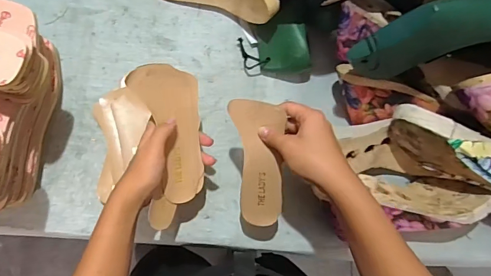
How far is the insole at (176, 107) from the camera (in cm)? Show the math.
Edge pixels: (143, 65), (193, 198)
Physical span ≈ 17.3 cm
Span in the image = sqrt((193 - 143)^2 + (198 - 65)^2) = 142 px
Focal length ≈ 380 px
Distance = focal length * physical span / span in the image = 380 * 17.3 / 142 = 46.3 cm
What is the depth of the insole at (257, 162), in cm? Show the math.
Edge pixels: (255, 100), (271, 225)
Physical span ≈ 15.1 cm
Span in the image = sqrt((271 - 255)^2 + (225 - 100)^2) = 126 px
Distance = focal length * physical span / span in the image = 380 * 15.1 / 126 = 45.5 cm
